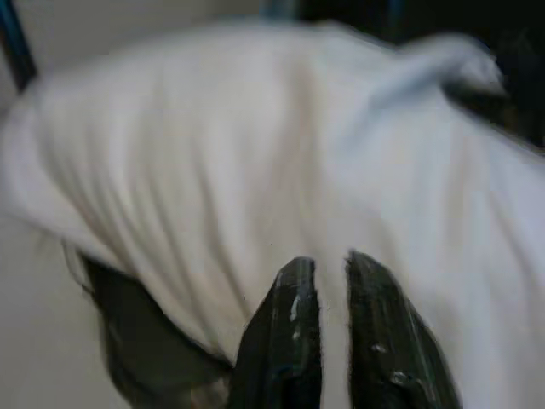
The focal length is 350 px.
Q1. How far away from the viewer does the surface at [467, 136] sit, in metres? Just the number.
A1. 0.224

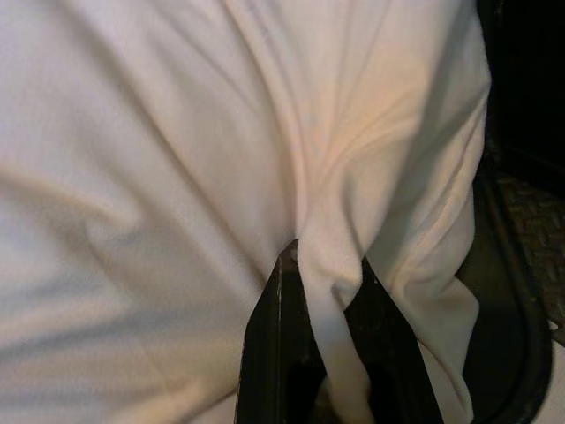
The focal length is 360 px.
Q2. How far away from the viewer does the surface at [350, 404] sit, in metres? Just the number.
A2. 0.062

